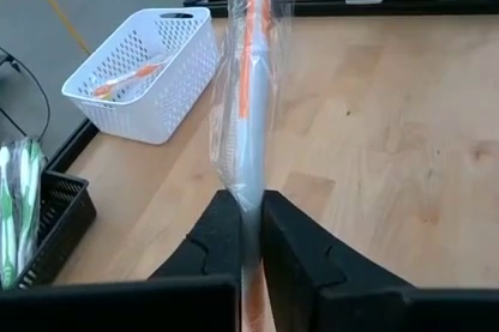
Q1. Should a person facing the camera turn left to look at the white basket near [143, 114]?
A1. no

Q2. Does the white basket near [143, 114] appear somewhere other than right of the photo's centre?
A2. yes

